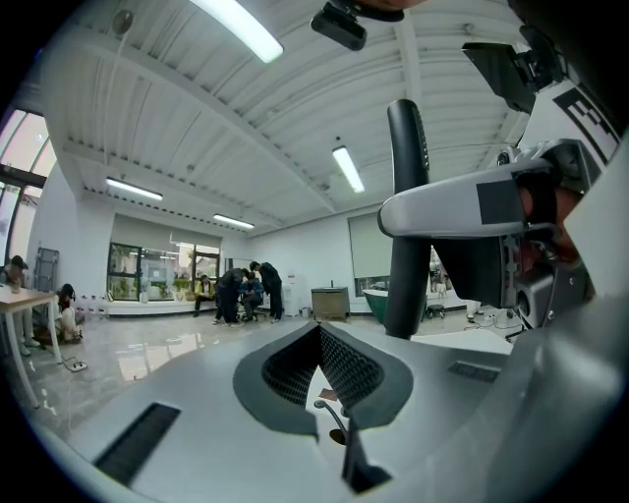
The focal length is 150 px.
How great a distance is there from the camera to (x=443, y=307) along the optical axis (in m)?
2.21

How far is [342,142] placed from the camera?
1.86 m

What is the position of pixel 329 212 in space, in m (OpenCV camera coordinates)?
(0.350, -0.973, 3.871)

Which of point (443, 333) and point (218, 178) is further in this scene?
point (218, 178)

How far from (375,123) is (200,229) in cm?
520.2

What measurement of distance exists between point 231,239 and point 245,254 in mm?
768

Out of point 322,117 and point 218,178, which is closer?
point 322,117

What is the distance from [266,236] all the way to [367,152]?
13.091 feet

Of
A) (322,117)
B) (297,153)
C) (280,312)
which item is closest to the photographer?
(322,117)

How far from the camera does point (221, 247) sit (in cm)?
461.4

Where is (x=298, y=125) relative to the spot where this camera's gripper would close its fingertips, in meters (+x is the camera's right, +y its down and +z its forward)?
(-0.239, -1.619, 1.430)

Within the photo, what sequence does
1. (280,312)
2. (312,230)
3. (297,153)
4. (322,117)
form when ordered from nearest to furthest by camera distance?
1. (322,117)
2. (297,153)
3. (280,312)
4. (312,230)

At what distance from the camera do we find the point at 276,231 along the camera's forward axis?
4.78 metres

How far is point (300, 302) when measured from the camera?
156.54 inches

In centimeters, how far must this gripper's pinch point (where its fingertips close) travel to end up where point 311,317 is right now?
368.0

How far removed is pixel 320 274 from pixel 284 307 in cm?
133.6

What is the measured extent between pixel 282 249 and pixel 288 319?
2148mm

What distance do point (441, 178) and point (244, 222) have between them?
4920 millimetres

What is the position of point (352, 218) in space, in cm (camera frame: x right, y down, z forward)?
(95.1, -81.3, 383.4)

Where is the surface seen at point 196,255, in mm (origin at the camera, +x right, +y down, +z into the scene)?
(-3859, 222, 3976)

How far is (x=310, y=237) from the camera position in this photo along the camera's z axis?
4.22 m

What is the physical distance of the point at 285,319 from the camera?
3.30m

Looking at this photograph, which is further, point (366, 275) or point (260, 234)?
point (260, 234)

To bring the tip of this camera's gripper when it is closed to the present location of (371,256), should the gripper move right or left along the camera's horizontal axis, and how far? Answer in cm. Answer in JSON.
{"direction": "right", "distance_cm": 134.6}

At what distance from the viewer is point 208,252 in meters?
4.35

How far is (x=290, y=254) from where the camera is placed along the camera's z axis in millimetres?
4414

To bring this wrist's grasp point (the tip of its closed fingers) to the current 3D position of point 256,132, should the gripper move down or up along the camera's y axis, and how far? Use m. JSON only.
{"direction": "up", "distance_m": 1.527}
